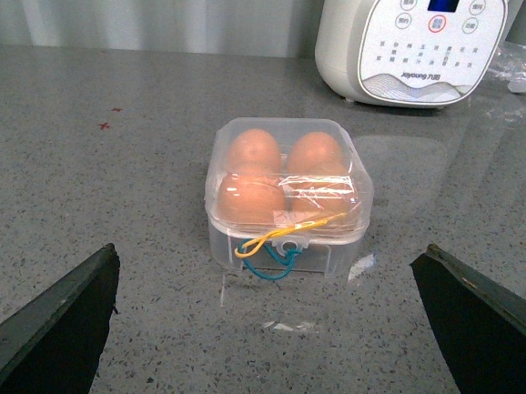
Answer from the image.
Could you estimate how far the box at (287, 199) is from the camera? No need to be exact.
0.21 m
Does the box at (287, 199) appear on the left or right relative to the tool tip?
right
